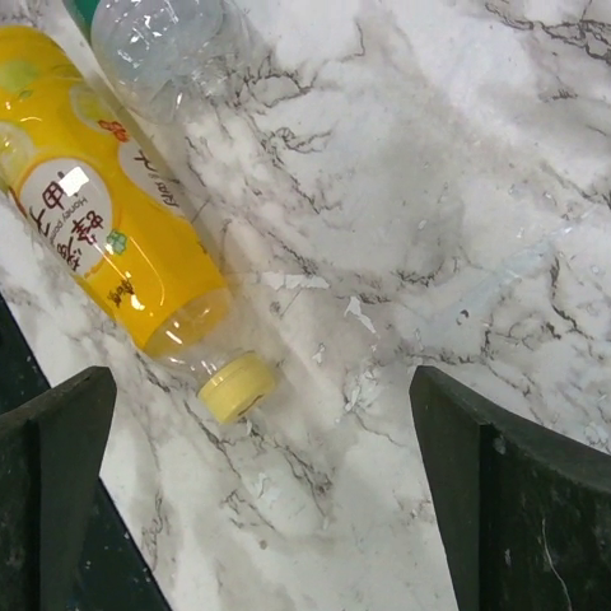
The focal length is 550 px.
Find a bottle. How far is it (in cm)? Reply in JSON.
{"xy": [91, 190], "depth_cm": 23.3}
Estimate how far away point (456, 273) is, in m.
0.215
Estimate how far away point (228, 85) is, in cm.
26.9
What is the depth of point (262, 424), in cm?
25.6
